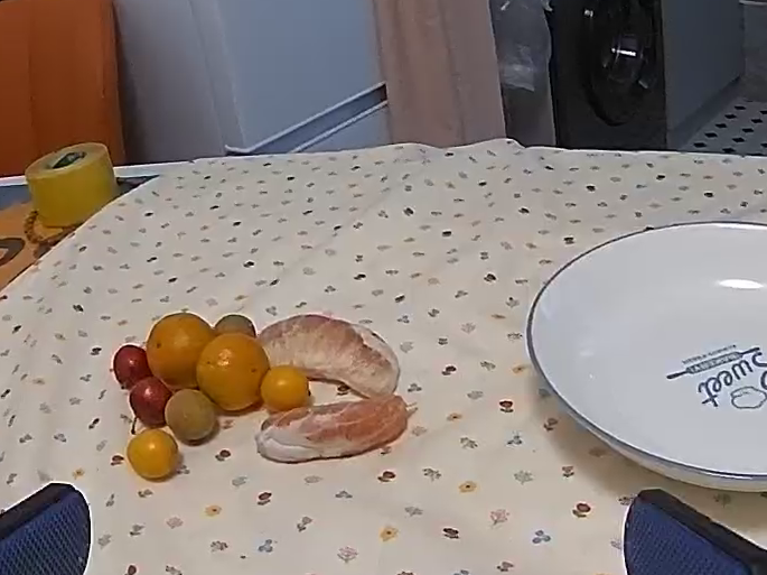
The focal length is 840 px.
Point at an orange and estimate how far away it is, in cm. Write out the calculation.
Location: (232, 364)
Endpoints: (219, 407), (241, 334)
Apparent span = √((241 - 219)² + (407 - 334)²) = 76 px
Real span ≈ 3.9 cm
Distance from the camera = focal length × real span / apparent span = 840 × 3.9 / 76 = 43.1 cm
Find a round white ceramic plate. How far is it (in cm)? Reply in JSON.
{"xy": [730, 354], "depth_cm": 39.3}
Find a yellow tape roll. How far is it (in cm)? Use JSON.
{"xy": [71, 182], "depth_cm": 70.2}
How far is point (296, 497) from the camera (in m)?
0.366
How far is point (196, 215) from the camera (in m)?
0.672
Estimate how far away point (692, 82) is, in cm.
234.3
